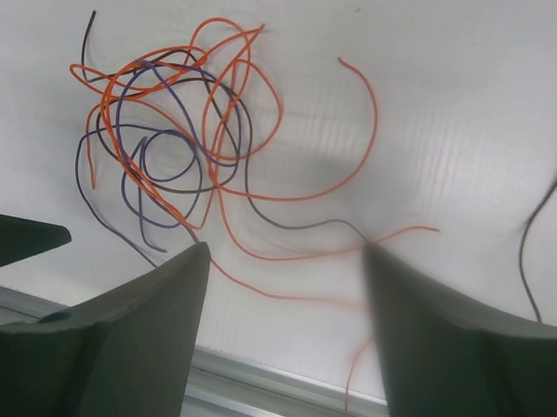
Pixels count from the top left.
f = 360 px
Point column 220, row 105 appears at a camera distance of twenty-six centimetres.
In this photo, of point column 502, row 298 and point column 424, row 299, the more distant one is point column 502, row 298.
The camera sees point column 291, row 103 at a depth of twenty-five centimetres.
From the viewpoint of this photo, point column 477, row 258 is twenty-four centimetres away.
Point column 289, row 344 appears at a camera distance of twenty-eight centimetres.
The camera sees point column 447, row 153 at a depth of twenty-three centimetres.
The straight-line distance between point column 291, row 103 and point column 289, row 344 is eighteen centimetres.
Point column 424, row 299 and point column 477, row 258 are eighteen centimetres apart.
